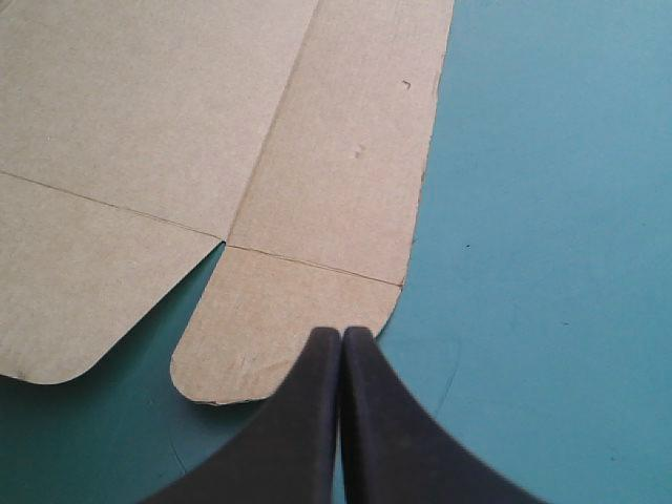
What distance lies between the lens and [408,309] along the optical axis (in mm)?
257

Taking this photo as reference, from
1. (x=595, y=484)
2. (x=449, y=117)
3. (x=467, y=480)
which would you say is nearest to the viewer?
(x=467, y=480)

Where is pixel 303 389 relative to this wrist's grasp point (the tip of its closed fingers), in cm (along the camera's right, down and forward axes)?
(-0.7, -0.4, -3.3)

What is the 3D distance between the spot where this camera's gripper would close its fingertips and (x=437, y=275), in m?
0.15

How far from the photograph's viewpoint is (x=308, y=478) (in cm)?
6.4

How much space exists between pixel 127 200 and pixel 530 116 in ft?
0.80

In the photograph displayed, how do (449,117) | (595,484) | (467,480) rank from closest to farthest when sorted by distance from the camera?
(467,480)
(595,484)
(449,117)

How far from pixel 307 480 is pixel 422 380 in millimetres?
185

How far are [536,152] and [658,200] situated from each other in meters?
0.07

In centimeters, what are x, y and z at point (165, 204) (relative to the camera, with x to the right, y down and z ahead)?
(-9.0, -1.2, 27.8)

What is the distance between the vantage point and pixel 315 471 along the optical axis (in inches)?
2.58

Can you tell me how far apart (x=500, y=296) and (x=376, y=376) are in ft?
0.60

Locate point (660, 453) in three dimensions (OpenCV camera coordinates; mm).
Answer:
(143, 99, 228)

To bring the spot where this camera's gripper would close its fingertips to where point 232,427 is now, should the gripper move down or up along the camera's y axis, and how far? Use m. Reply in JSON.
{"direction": "down", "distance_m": 0.053}

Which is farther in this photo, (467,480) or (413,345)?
(413,345)

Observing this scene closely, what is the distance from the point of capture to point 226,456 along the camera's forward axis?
69mm

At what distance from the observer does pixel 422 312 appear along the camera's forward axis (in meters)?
0.26

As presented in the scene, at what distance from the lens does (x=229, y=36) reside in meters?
0.35

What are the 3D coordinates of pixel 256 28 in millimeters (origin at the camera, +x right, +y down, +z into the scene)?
(-53, -135, 355)

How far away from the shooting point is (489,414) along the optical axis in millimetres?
233

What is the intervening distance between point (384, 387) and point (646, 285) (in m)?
0.23

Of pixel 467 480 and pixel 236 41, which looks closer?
pixel 467 480

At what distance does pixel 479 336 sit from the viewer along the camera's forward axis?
250mm

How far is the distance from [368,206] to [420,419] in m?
0.21

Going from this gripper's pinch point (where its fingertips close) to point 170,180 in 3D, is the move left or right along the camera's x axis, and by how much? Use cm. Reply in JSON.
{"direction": "left", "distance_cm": 9.2}

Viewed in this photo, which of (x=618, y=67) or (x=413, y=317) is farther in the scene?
(x=618, y=67)

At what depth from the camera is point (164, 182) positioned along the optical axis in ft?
0.94
